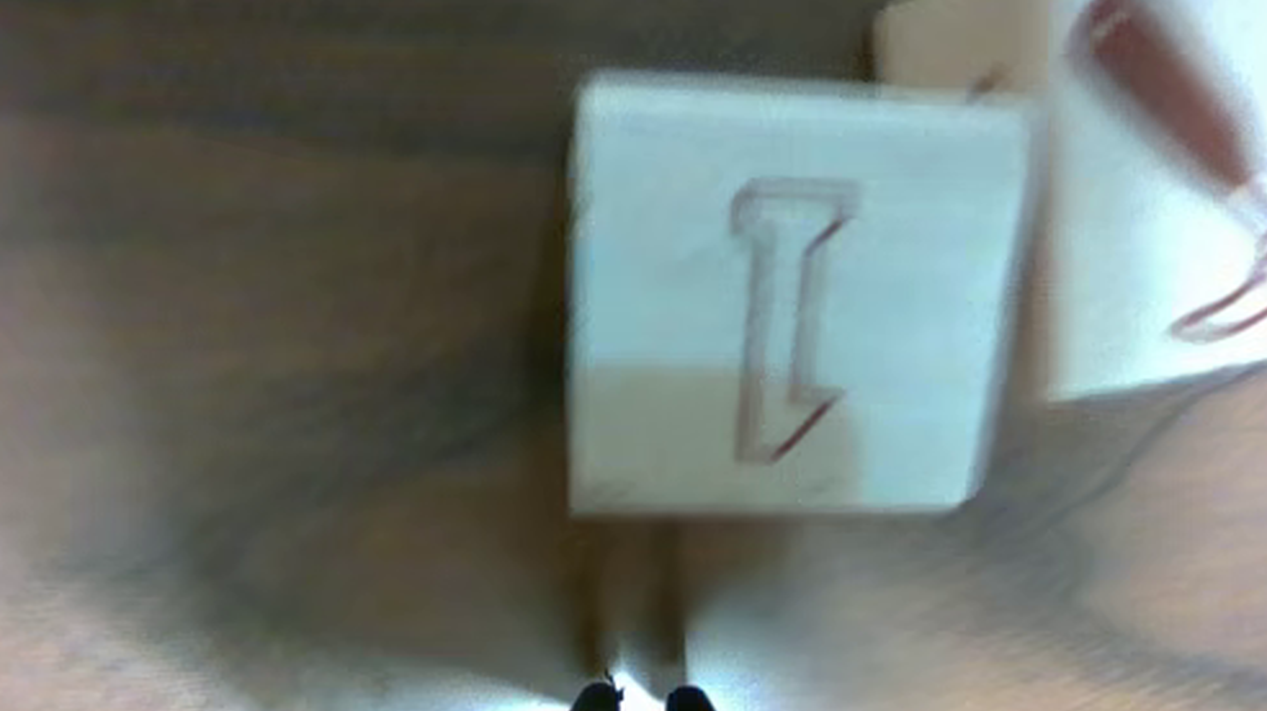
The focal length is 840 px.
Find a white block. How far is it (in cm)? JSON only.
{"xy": [799, 212], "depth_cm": 5.4}
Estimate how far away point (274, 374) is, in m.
0.09
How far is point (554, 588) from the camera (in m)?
0.10
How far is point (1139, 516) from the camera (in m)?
0.10
